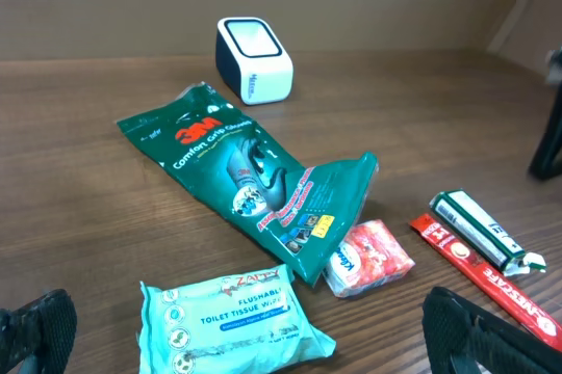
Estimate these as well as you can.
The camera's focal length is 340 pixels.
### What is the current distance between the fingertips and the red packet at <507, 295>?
roughly 311 mm

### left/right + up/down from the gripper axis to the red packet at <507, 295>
228 mm to the right, 144 mm down

